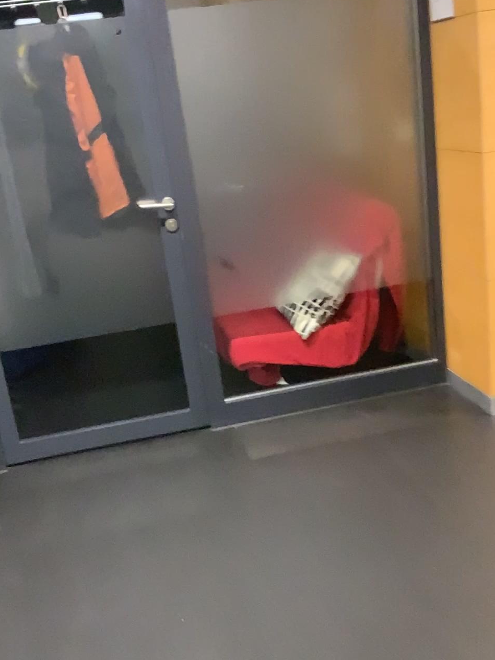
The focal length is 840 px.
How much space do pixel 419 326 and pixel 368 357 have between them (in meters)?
0.29

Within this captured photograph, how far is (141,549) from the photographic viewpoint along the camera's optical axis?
110 inches

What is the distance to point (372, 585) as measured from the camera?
242 cm

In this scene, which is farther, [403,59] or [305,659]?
[403,59]

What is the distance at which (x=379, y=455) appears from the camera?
3249 millimetres

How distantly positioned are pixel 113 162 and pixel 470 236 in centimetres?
149

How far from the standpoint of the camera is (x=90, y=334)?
3.61 metres

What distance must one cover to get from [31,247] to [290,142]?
3.79 feet

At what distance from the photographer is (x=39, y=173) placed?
341cm

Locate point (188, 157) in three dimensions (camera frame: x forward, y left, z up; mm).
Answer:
(3469, 242, 703)

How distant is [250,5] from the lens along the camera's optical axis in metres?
3.43

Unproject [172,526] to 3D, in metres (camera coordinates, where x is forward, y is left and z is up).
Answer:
(2.93, 0.26, -0.69)

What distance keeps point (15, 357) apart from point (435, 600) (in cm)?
218

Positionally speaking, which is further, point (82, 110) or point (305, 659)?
point (82, 110)

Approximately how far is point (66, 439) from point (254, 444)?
839 millimetres

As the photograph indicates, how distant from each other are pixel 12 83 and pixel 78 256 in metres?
0.71

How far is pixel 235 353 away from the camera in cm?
380

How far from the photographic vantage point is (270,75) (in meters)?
3.47

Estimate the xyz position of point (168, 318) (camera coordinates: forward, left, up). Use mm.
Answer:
(3690, 345, 49)

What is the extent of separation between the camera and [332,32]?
3.48 meters
